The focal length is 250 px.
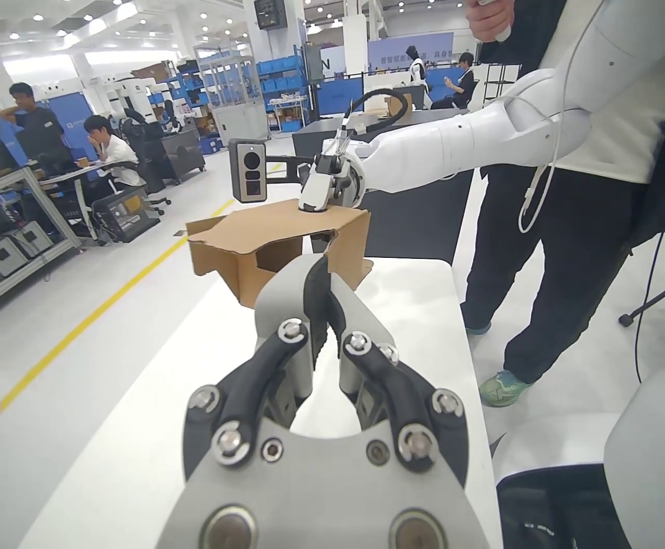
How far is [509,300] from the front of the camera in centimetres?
133.7

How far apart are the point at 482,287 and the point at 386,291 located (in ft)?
2.13

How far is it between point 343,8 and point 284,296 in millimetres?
8065

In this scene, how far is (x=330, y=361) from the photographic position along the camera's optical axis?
0.44 meters

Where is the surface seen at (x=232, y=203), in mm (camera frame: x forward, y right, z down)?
(2901, -1079, -866)

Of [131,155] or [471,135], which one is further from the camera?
[131,155]

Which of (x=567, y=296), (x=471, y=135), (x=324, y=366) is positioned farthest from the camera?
(x=567, y=296)

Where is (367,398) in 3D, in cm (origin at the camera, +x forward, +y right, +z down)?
(8.2, 1.4, 4.0)

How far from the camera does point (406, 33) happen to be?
524.7cm

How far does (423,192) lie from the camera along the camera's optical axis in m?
1.02

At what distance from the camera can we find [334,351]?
0.45 meters

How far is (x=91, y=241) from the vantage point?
7.986 feet

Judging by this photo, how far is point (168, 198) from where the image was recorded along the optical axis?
10.985 ft

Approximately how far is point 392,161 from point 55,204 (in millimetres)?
3318

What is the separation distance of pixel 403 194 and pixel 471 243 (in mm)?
1025

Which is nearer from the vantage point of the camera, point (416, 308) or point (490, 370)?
point (416, 308)

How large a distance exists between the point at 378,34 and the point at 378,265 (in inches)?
289.62

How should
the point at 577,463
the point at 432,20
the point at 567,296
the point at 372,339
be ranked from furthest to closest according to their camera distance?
the point at 432,20
the point at 567,296
the point at 577,463
the point at 372,339

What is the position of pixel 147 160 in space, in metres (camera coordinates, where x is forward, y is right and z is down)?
(2.952, -2.180, -1.441)

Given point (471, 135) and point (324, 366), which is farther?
point (324, 366)

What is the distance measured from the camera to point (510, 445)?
0.60 metres

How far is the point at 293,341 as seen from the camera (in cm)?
8.4

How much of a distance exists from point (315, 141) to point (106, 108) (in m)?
4.03
